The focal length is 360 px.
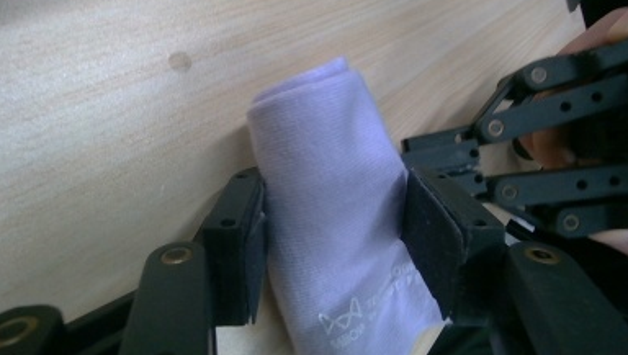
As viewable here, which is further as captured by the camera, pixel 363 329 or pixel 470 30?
pixel 470 30

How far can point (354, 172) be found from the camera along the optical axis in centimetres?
8.3

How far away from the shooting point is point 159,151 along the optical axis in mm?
96

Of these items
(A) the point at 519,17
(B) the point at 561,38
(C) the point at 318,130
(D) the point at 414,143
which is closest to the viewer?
(C) the point at 318,130

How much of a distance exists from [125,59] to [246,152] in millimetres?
42

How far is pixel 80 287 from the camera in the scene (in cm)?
8.3

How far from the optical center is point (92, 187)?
8.6 cm

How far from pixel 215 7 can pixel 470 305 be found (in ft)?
0.348

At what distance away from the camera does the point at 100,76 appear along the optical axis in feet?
0.288

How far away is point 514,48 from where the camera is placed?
9.50 inches

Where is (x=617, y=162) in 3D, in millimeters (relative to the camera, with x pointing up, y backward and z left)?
(5, -122, -102)

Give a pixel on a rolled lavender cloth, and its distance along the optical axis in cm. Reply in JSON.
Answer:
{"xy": [326, 179], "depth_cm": 8.5}

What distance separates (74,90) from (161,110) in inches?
0.81

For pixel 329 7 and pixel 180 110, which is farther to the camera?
pixel 329 7

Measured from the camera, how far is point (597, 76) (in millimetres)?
121

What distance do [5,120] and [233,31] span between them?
0.065 metres

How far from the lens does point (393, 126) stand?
0.516 ft

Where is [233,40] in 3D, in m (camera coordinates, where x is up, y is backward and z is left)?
(0.044, -0.112, 0.026)
